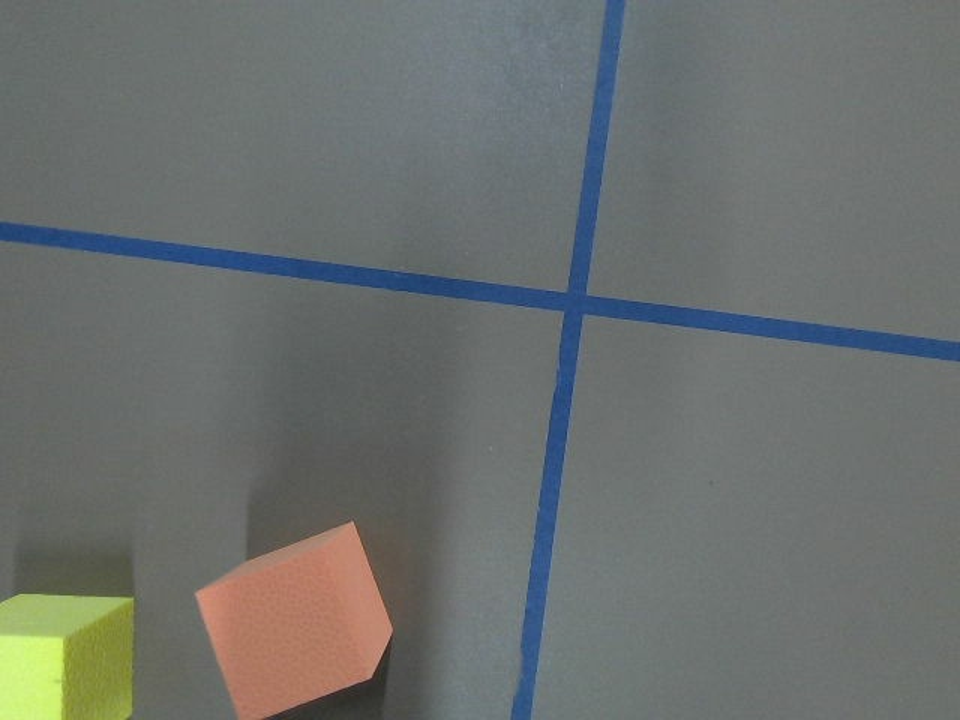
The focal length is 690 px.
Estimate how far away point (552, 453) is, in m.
0.361
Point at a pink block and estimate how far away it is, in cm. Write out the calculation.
Location: (297, 623)
Edges: (216, 654), (379, 593)
Size in the image = √((379 - 216)² + (654 - 593)²) = 174 px
Actual size ≈ 7.9 cm
Depth = focal length × actual size / size in the image = 690 × 7.9 / 174 = 31.3 cm
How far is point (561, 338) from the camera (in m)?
0.364
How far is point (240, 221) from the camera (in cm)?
37.0
